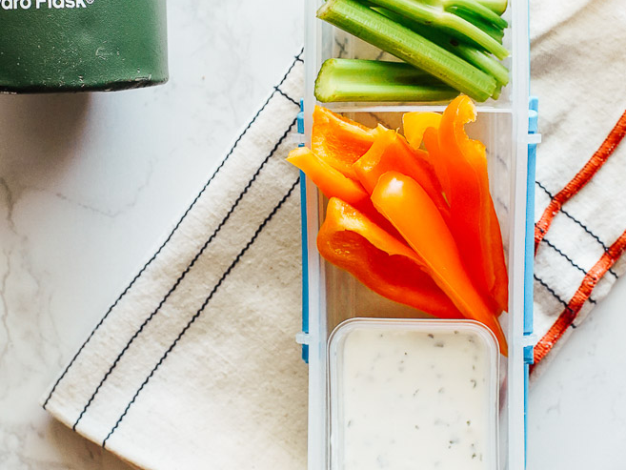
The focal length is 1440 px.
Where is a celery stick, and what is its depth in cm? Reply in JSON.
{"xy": [417, 10], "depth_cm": 48.0}
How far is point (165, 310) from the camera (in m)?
0.53
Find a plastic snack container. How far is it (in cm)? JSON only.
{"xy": [393, 357], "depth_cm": 48.7}
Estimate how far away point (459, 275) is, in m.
0.48
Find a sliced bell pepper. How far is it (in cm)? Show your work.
Position in the image: (472, 202)
Edge pixels: (449, 104), (497, 314)
Span in the image = √((497 − 449)² + (314 − 104)²) = 215 px
Physical span ≈ 7.1 cm
Depth = focal length × physical span / span in the image = 1440 × 7.1 / 215 = 47.6 cm
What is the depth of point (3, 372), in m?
0.54
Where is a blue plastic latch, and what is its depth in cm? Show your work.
Position in the image: (303, 238)
Edge pixels: (301, 101), (305, 362)
Span in the image = √((305 − 301)² + (362 − 101)²) = 261 px
Physical span ≈ 9.1 cm
Depth = focal length × physical span / span in the image = 1440 × 9.1 / 261 = 50.2 cm
